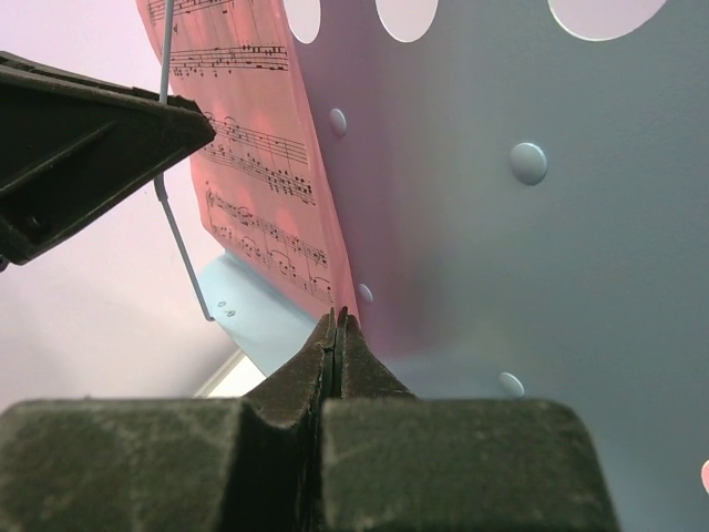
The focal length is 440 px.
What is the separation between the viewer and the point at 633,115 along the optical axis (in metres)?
0.07

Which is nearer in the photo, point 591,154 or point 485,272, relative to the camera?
point 591,154

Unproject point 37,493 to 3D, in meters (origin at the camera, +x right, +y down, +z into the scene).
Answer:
(-0.022, 0.016, 0.030)

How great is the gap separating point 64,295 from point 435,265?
616mm

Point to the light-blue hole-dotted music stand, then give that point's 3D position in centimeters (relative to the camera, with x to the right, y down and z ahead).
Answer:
(532,255), at (3.8, -0.3, 9.3)

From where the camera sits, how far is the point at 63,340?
586 mm

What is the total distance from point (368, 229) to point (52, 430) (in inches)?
4.62

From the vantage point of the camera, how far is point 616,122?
0.229 ft

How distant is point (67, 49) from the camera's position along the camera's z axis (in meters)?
0.51

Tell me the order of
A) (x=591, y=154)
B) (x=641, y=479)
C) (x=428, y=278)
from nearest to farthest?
(x=591, y=154) < (x=641, y=479) < (x=428, y=278)

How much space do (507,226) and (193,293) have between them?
774mm

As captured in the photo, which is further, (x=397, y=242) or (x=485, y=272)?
(x=397, y=242)

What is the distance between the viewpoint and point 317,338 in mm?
120

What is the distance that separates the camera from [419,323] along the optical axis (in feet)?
0.47

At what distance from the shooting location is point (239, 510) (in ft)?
0.12

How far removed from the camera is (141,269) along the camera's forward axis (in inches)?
26.58

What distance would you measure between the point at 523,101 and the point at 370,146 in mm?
51

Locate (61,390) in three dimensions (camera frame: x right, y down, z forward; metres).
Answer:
(-0.410, 0.169, 0.595)
